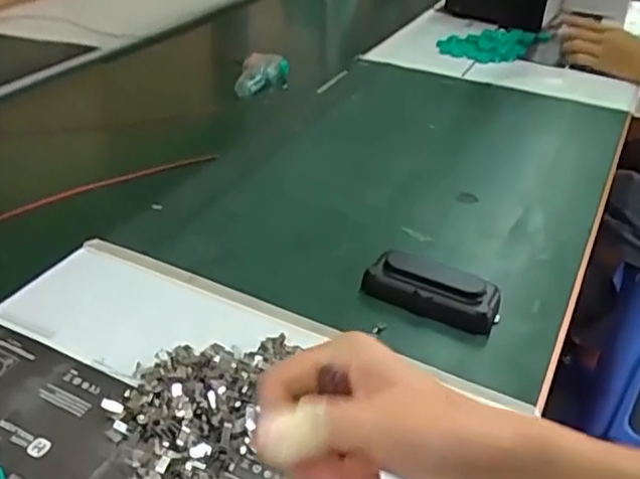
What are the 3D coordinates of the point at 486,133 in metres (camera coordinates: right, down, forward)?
(0.203, -0.129, 0.800)

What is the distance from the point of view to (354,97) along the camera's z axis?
886 millimetres

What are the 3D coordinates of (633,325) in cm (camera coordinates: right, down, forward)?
(52.3, 14.4, 109.6)

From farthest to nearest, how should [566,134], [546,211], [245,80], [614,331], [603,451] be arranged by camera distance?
[614,331], [245,80], [566,134], [546,211], [603,451]

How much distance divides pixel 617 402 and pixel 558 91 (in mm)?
544

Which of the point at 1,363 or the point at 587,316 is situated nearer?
the point at 1,363

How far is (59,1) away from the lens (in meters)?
1.551

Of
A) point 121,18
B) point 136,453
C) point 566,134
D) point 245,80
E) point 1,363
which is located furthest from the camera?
point 121,18

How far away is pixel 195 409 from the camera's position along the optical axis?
0.424 m

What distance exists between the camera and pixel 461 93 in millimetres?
932

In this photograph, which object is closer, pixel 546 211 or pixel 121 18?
pixel 546 211

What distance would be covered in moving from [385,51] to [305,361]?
2.653 ft

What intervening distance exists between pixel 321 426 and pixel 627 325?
100.1 cm

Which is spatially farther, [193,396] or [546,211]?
[546,211]

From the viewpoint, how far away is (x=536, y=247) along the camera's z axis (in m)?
0.614

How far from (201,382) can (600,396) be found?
90.7 centimetres

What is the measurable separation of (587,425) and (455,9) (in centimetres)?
78.5

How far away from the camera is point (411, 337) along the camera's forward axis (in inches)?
19.99

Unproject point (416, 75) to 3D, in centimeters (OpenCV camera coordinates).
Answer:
(14.2, -24.1, 96.8)

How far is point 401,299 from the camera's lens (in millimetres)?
531

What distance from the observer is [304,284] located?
550 mm

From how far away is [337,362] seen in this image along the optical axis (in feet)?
0.944

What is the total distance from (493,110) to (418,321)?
17.55 inches
